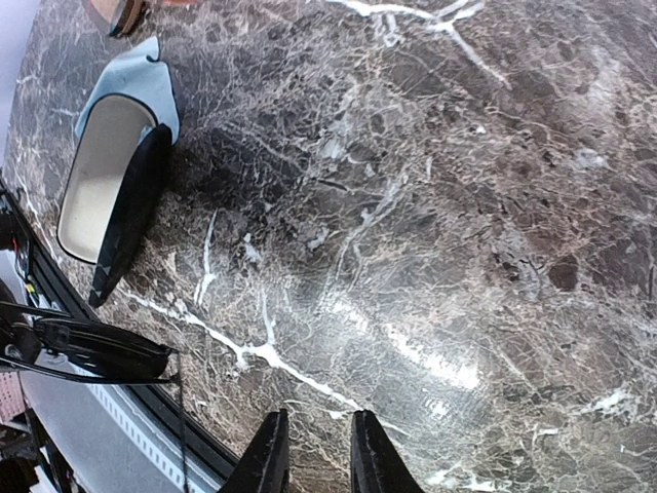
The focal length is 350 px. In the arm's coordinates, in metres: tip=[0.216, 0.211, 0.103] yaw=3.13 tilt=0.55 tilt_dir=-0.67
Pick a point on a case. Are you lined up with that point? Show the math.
Case: pixel (104, 185)
Spot straight below the gripper: (399, 326)
Offset right in the picture ≈ -0.230 m
Offset up in the picture ≈ 0.083 m
Picture right, in the arm's axes = (cos(yaw), sin(yaw)) = (cos(3.13), sin(3.13)) = (-1.000, 0.012)
Picture up, in the arm's axes = (-sin(yaw), cos(yaw)) = (-0.012, -1.000)
Move = offset right * picture right + offset up * picture up = -0.230 * (-1.000, 0.012) + 0.083 * (-0.012, -1.000) = (0.229, -0.086) m
New position = tip + move = (0.216, 0.211) + (0.229, -0.086) = (0.445, 0.125) m
Length of the move = sqrt(0.229^2 + (-0.086)^2) = 0.245 m
Lined up (within 0.02 m)? 0.245 >= 0.02, so no
